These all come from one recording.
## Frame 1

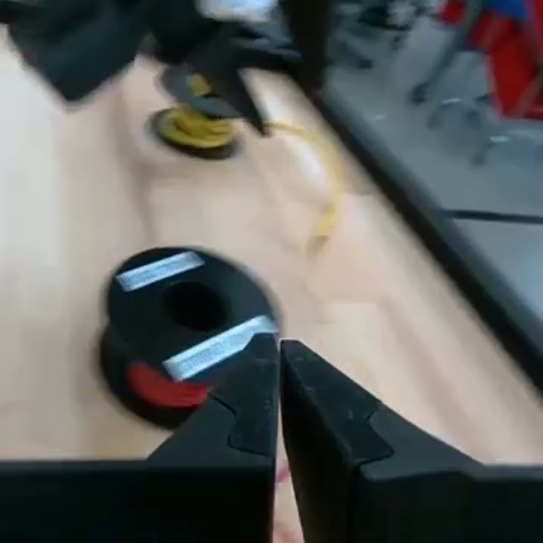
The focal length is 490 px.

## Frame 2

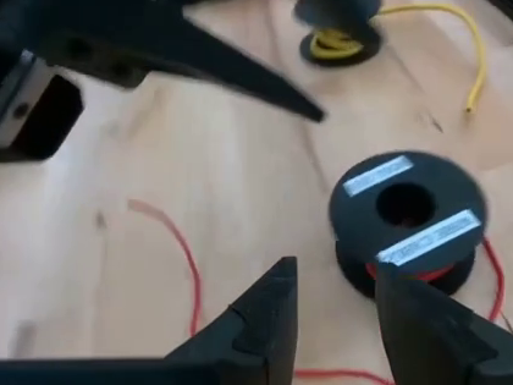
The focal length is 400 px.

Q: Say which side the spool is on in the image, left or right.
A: right
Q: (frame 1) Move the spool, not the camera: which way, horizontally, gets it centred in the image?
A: right
